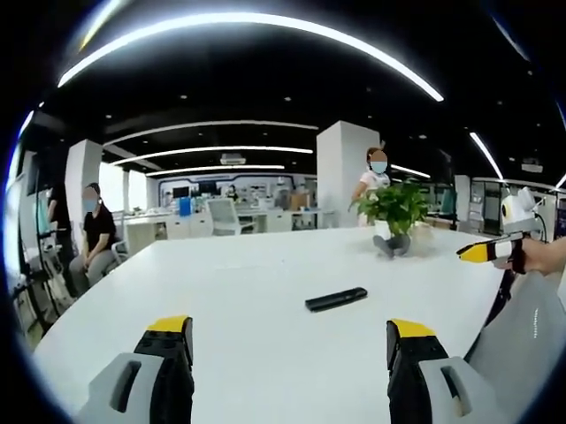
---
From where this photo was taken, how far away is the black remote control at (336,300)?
14.8 inches.

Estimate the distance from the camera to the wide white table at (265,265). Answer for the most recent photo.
24.7 inches.

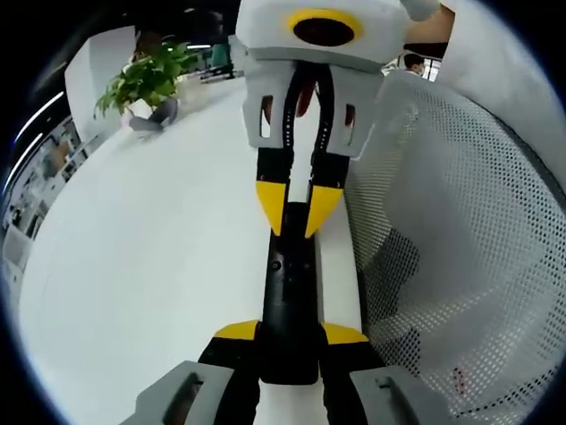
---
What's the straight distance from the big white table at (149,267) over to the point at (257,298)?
4.7 inches.

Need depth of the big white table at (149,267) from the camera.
6.1 inches.

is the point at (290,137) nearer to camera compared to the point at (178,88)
Yep.

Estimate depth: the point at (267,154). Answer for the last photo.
4.8 inches.

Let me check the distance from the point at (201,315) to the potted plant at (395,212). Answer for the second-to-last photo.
30.2 inches.

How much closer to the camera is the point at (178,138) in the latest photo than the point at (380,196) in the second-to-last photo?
15.3 inches.

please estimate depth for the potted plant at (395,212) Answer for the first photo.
27.5 inches.

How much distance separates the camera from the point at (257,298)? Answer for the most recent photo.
5.3 inches.

